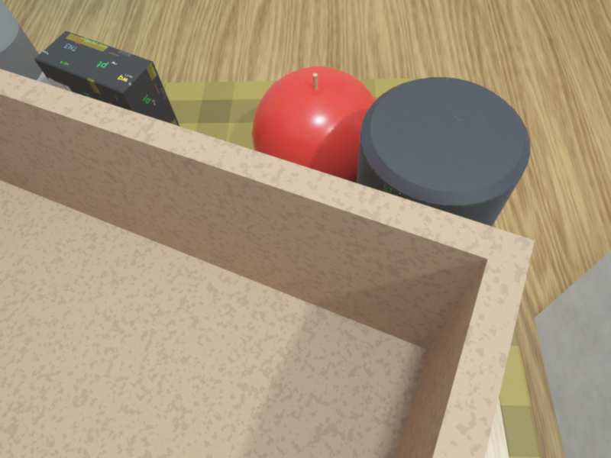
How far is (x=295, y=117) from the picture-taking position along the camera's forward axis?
26.2 centimetres

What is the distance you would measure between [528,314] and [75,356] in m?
0.841

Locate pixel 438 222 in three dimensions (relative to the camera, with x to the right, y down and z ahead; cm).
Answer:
(4.8, -0.2, 17.0)

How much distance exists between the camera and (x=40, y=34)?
1.393m

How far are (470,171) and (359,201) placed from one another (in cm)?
5.2

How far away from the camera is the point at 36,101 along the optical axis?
21.2 centimetres

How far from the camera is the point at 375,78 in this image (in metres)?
1.229

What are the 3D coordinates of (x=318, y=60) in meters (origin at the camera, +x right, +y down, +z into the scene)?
(0.037, -0.461, 1.274)

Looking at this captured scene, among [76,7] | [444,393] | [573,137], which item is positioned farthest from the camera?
[76,7]

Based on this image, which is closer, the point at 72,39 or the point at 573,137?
the point at 72,39

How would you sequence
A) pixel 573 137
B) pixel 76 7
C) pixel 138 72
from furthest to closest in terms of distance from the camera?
1. pixel 76 7
2. pixel 573 137
3. pixel 138 72

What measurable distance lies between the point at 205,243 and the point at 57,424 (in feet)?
0.411

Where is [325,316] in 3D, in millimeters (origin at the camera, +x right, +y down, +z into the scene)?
(12, 52, 276)

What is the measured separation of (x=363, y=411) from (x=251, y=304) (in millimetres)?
89

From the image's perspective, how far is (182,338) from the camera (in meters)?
0.274

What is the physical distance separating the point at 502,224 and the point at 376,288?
0.861 metres

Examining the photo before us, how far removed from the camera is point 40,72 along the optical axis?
0.330 meters

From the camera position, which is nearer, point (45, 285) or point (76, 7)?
point (45, 285)

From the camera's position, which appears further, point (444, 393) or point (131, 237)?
point (131, 237)

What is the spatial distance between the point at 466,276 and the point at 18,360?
10.04 inches

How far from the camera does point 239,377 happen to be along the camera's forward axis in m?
0.261

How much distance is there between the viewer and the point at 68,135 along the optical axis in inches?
8.77

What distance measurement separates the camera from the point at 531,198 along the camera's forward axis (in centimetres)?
102.1
